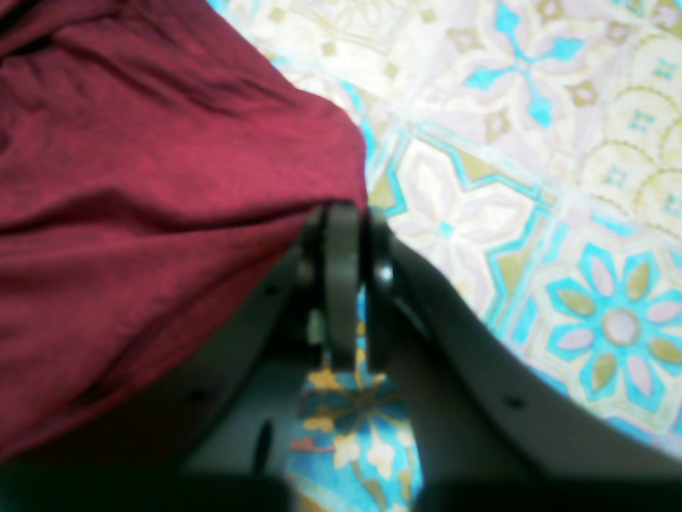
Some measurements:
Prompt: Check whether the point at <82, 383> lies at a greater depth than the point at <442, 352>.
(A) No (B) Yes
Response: B

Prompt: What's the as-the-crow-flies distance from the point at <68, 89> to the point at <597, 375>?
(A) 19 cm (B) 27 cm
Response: B

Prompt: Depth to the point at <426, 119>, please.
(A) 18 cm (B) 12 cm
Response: A

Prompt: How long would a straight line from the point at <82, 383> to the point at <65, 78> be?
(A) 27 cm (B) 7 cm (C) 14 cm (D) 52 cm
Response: C

